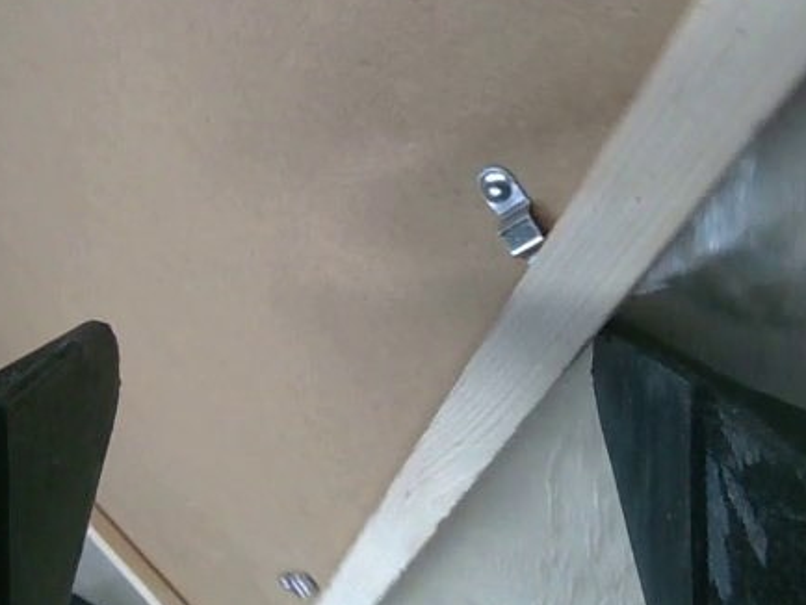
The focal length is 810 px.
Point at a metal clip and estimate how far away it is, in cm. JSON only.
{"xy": [509, 203], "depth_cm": 14.6}
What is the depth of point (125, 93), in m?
0.212
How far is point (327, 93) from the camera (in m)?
0.163
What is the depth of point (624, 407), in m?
0.131
